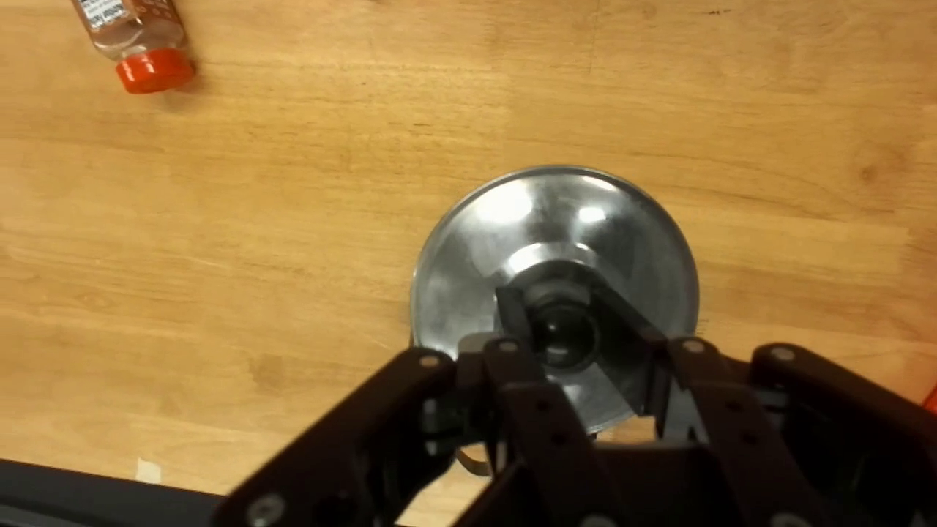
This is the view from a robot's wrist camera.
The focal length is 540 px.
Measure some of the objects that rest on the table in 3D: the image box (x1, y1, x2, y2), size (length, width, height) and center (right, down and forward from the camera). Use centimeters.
1. red object: [116, 48, 194, 94]; [3.7, 2.1, 4.0]; [-20.5, -12.9, 36.4] cm

